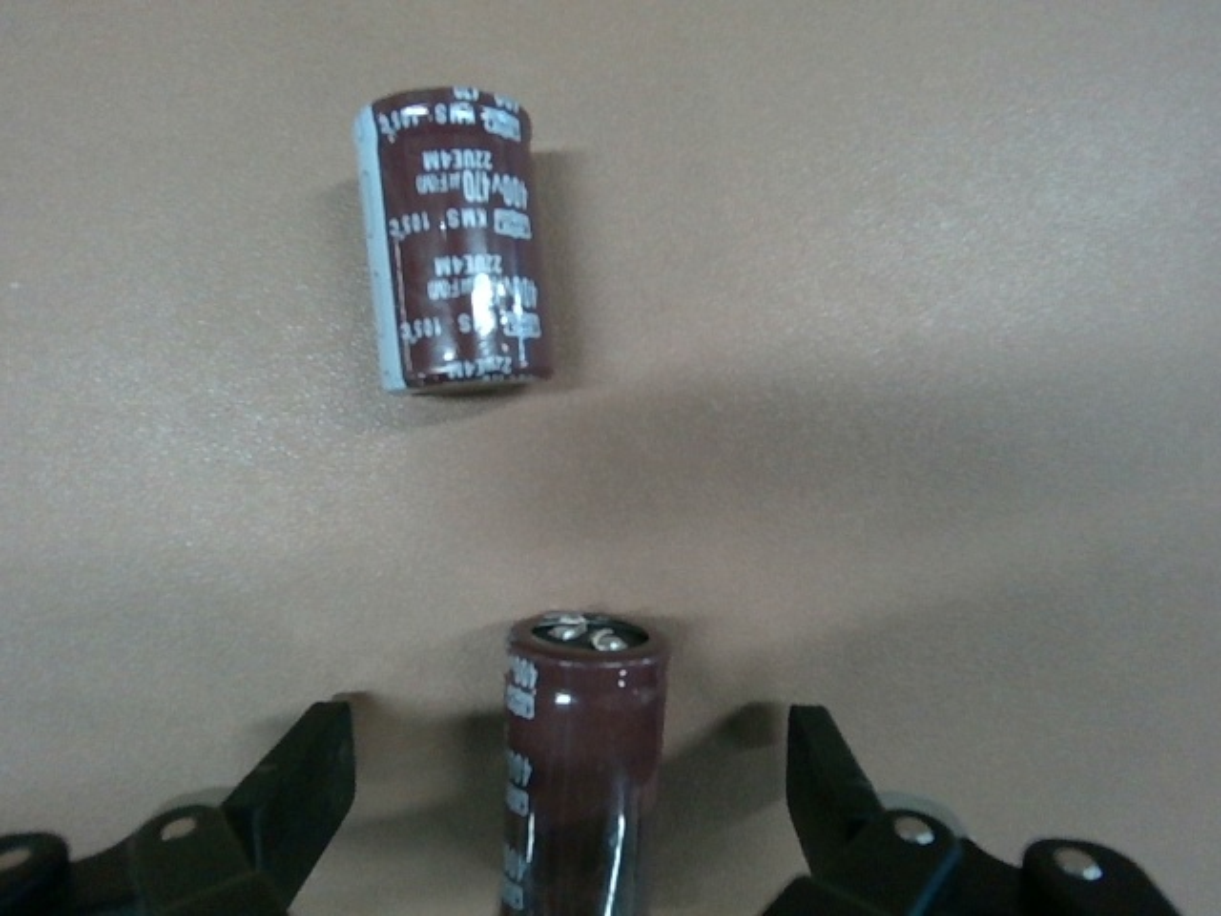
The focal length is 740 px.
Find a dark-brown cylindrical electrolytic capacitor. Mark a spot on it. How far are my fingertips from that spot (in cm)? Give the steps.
Where the fingertips would meet: pixel (570, 745), depth ≈ 16.4 cm
Dark-brown cylindrical electrolytic capacitor: pixel (577, 804), depth ≈ 12.3 cm
Forward = object depth − fingertip depth = 12.3 − 16.4 = -4.1 cm
Right of the fingertips ≈ 0.4 cm
Down from the fingertips ≈ -0.6 cm
Distance = √(forward² + right² + down²) = √((-4.1)² + 0.4² + (-0.6)²) = 4.2 cm
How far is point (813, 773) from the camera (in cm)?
13.0
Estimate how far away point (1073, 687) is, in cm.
15.5
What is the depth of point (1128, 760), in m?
0.156
